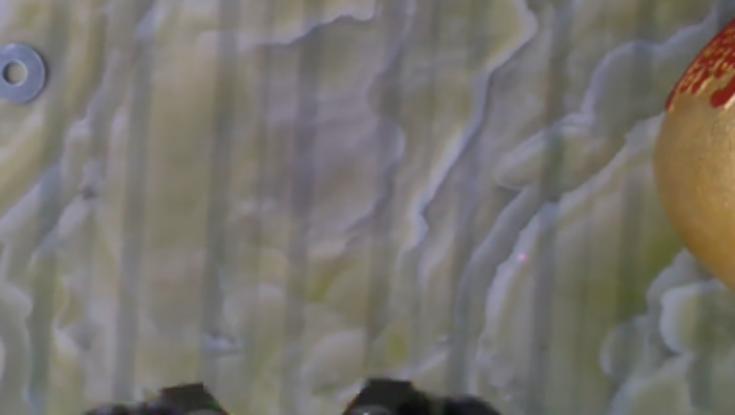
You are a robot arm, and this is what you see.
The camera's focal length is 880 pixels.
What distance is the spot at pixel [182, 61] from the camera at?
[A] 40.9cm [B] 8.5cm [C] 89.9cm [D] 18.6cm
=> A
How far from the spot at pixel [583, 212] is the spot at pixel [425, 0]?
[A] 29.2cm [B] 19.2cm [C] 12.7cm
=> C
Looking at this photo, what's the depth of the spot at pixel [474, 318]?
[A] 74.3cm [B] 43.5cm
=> B
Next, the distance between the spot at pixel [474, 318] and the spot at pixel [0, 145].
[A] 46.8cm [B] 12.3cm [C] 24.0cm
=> C
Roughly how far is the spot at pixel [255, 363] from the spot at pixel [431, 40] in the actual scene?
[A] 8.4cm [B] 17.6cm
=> B
